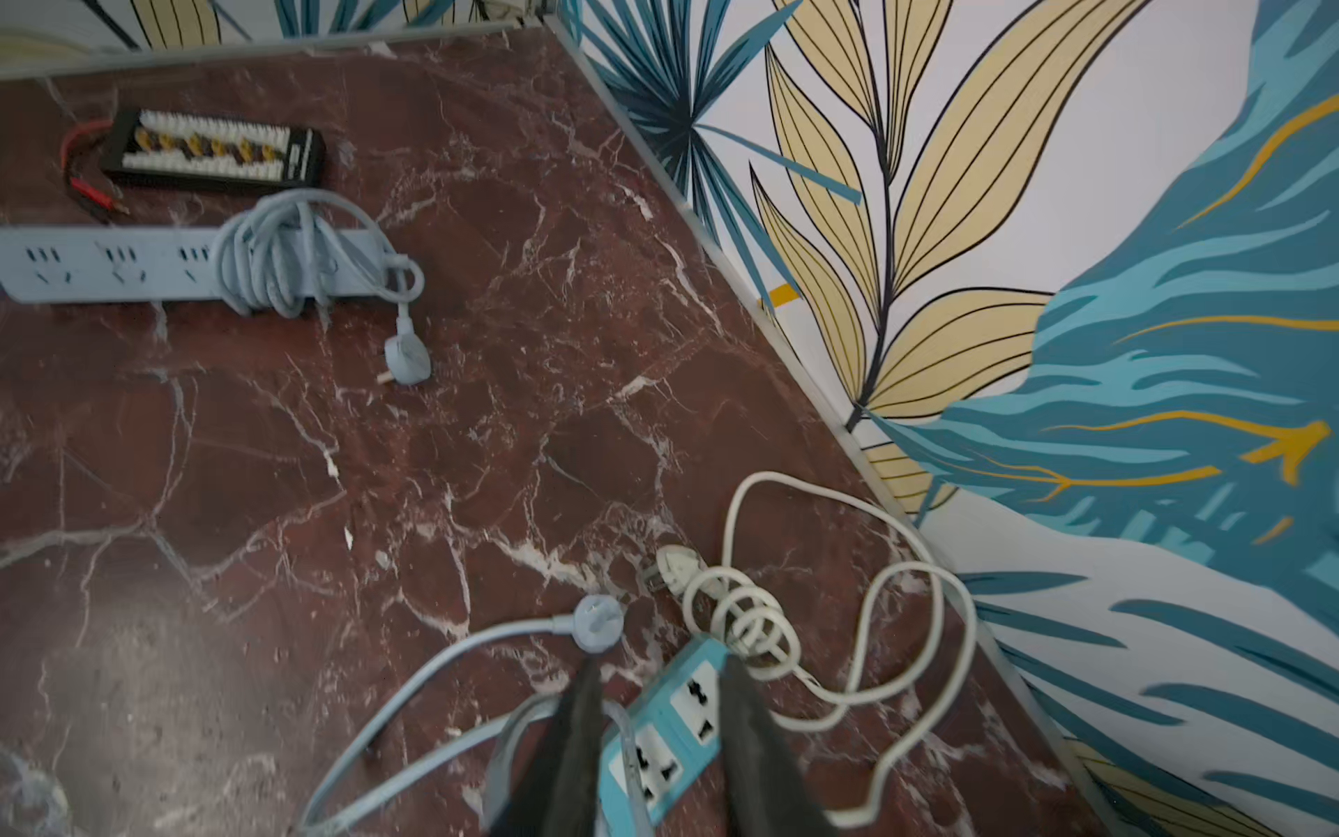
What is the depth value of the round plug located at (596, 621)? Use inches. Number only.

13.1

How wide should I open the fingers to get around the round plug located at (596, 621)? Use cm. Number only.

3.7

